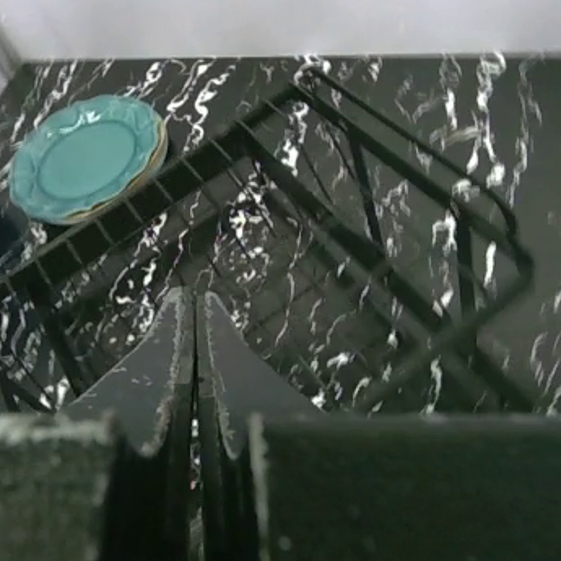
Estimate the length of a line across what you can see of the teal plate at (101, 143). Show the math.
Physical size ≈ 20.3 cm
Edge pixels: (16, 204), (150, 108)
Size in pixels = √((150 - 16)² + (204 - 108)²) = 165 px
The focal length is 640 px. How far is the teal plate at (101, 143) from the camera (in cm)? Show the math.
Distance = focal length · physical size / size in pixels = 640 · 20.3 / 165 = 78.7 cm
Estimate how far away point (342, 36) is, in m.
0.797
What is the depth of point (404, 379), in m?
0.296
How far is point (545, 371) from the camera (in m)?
0.506
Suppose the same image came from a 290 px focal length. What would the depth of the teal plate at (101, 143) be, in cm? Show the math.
Distance = focal length · physical size / size in pixels = 290 · 20.3 / 165 = 35.7 cm
